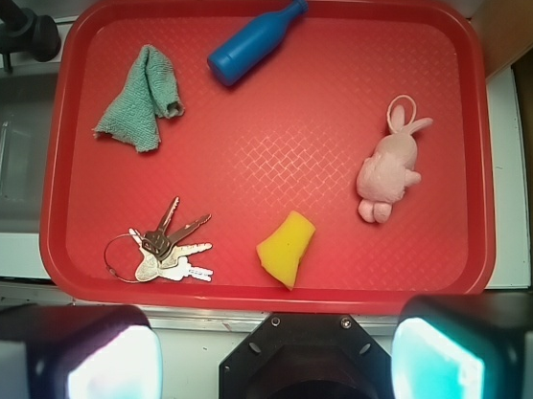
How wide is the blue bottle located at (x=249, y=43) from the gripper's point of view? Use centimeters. about 3.4 centimeters
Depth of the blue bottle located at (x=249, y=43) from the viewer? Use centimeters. about 29.6 centimeters
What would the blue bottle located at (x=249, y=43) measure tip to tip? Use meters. about 0.118 meters
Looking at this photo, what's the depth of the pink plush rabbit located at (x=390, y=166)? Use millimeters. about 281 millimeters
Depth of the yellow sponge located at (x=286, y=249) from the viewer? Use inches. about 11.2 inches
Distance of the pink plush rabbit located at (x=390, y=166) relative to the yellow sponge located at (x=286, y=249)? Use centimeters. about 11.9 centimeters
